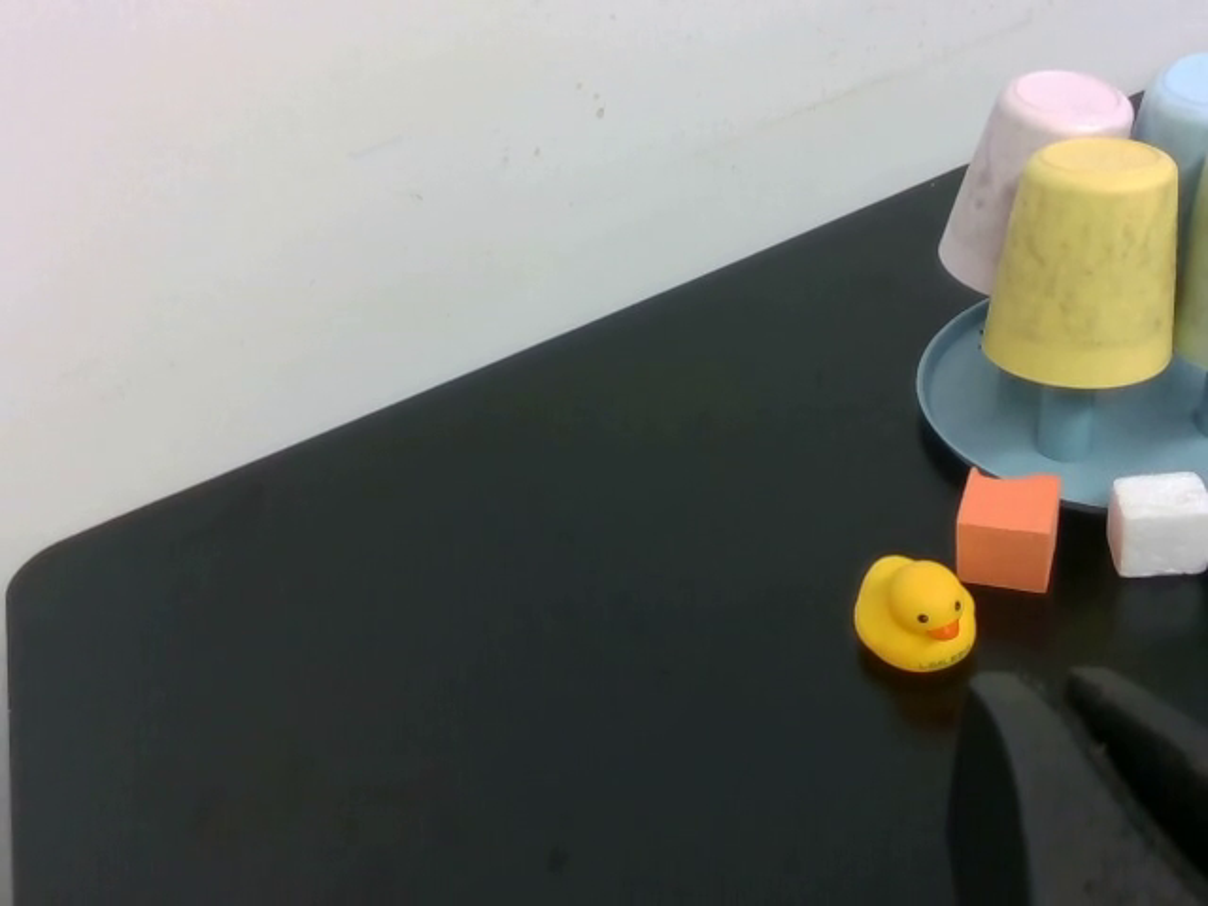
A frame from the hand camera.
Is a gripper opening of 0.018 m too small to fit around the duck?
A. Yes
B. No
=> A
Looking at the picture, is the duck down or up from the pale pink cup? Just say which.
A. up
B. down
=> B
